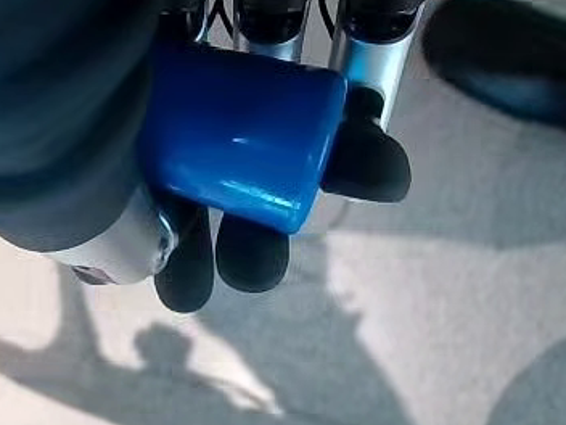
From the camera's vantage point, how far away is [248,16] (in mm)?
154

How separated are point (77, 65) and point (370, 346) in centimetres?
44.1

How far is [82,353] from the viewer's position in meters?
0.449

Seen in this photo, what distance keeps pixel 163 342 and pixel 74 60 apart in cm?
42.7

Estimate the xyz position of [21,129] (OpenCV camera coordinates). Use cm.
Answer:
(-3.2, -1.0, 5.9)

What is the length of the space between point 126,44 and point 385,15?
0.225 feet

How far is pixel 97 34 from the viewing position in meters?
0.062

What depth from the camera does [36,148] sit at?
0.203ft

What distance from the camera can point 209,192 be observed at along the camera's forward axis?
98 mm

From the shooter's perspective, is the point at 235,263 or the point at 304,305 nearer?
the point at 235,263

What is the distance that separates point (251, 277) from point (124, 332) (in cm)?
37.6

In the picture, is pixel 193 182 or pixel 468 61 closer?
pixel 193 182

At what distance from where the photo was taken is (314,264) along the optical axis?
47.1cm

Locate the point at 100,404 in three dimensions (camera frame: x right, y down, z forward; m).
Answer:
(-0.171, 0.181, 0.446)

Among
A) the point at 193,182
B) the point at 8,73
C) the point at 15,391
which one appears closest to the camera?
the point at 8,73

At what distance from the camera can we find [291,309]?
466 mm

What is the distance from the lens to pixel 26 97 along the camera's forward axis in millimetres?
57

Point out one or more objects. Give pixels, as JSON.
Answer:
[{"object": "blue grip", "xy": [238, 140]}]
